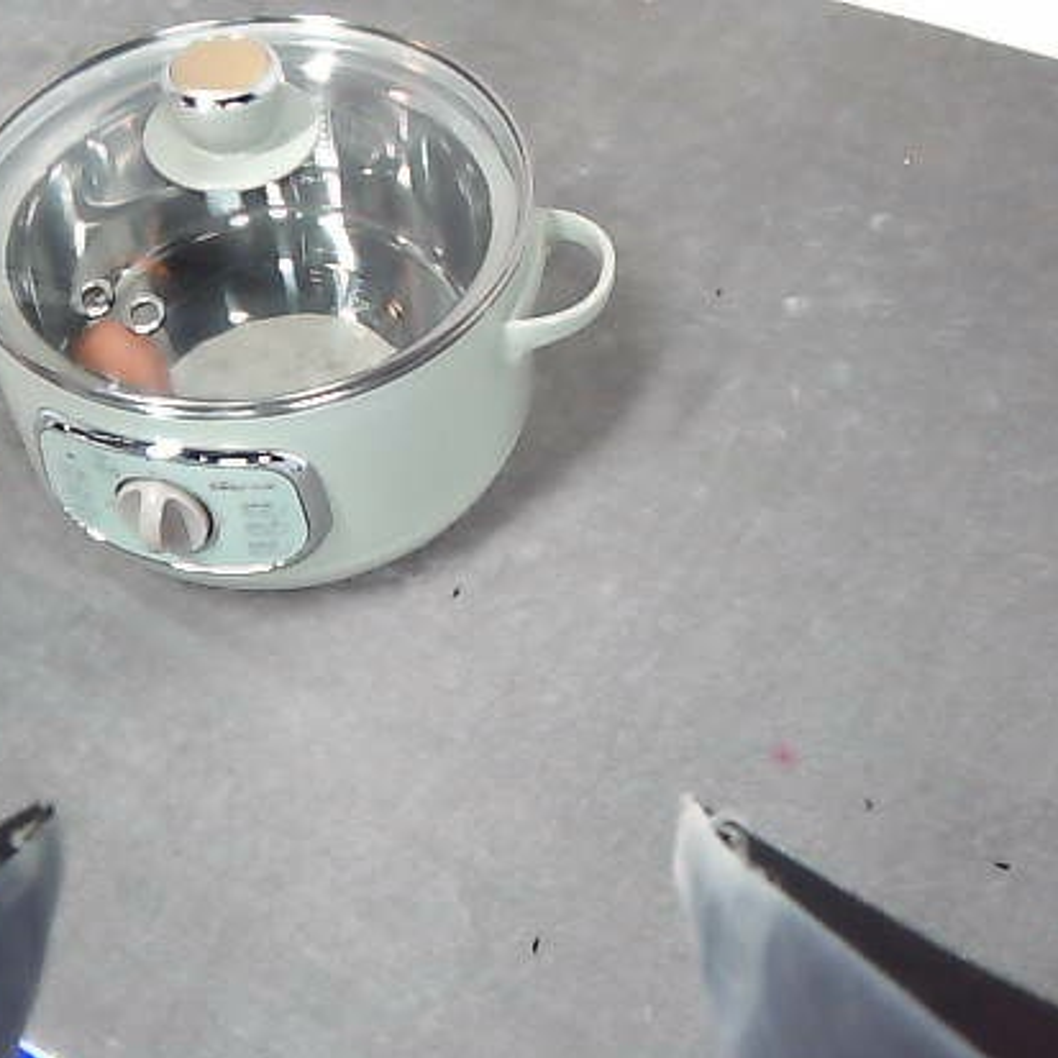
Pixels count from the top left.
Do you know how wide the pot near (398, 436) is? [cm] Something like 25 centimeters.
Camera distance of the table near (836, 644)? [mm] Somewhere near 505 millimeters.
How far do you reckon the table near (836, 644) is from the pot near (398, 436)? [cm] About 22 centimeters.
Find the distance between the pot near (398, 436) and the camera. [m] It's 0.45 meters away.
